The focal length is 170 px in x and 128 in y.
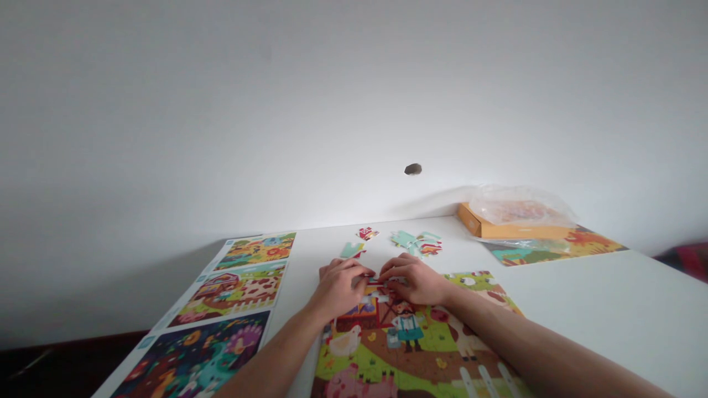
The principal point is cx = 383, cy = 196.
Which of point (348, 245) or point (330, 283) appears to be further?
point (348, 245)

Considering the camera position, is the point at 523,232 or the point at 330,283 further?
the point at 523,232

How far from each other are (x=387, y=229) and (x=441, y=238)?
147 mm

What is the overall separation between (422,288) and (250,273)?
35.7cm

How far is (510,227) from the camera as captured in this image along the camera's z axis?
41.8 cm

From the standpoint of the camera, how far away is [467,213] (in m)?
0.481

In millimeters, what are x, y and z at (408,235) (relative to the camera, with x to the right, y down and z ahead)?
(67, 138, 464)

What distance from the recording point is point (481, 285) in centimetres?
31.8

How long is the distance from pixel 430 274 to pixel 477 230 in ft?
0.724

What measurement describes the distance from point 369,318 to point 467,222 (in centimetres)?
36.6

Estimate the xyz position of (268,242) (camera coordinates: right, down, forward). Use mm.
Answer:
(-305, 160, 454)

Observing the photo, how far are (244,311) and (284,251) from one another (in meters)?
0.155

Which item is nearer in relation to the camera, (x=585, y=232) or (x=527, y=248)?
(x=527, y=248)

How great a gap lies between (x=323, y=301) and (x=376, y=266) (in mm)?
129

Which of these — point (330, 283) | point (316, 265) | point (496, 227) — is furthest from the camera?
point (496, 227)

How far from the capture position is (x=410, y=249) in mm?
414

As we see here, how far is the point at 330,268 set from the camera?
32.9 cm

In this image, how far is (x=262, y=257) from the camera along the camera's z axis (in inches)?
15.89

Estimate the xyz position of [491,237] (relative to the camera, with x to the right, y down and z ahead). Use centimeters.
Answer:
(26.4, 13.4, 42.1)

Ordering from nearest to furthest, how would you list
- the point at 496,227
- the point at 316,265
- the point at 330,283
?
the point at 330,283 < the point at 316,265 < the point at 496,227

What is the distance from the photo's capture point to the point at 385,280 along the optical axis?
1.076 feet

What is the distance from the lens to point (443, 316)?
0.272 m

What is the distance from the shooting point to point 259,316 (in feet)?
0.922
